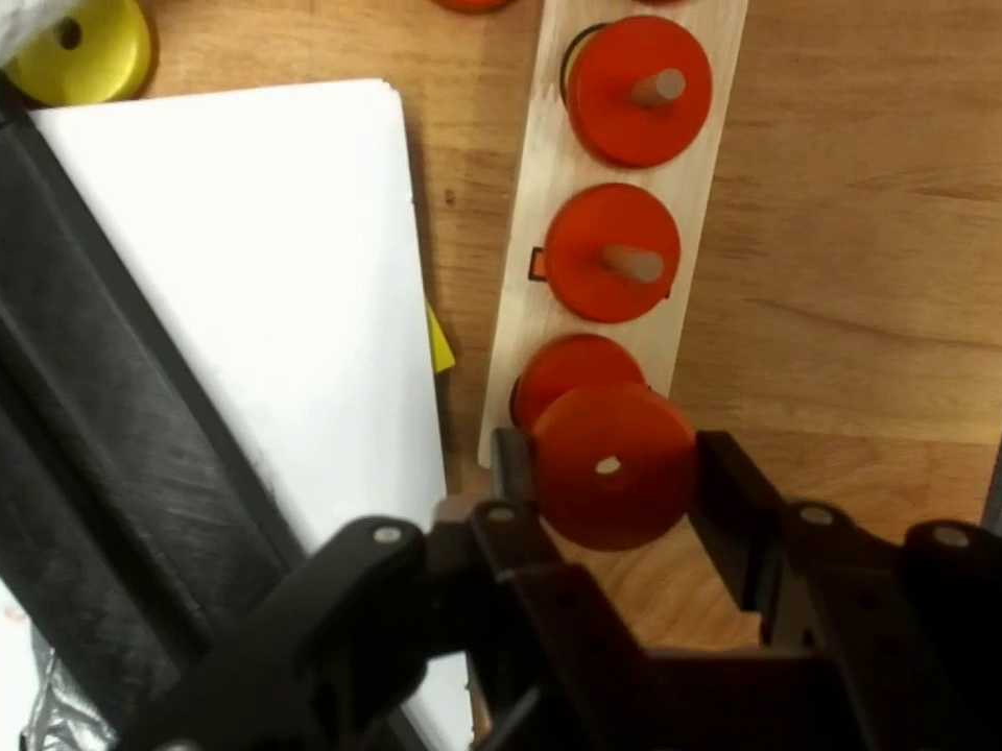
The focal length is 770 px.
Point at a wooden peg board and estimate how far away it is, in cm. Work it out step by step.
Pixel: (558, 168)
Edges: (512, 217), (697, 245)
Apparent size = sqrt((697 - 512)^2 + (245 - 217)^2) = 187 px
Real size: about 5.3 cm
Depth = focal length * real size / apparent size = 770 * 5.3 / 187 = 21.8 cm
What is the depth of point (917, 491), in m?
0.252
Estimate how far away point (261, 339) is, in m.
0.197
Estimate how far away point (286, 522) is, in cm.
20.6
